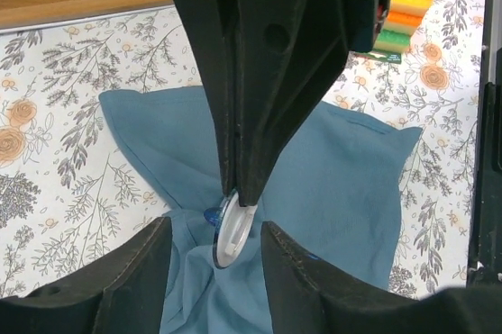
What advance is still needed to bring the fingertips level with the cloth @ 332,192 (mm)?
162 mm
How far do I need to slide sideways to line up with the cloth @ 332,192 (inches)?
5.0 in right
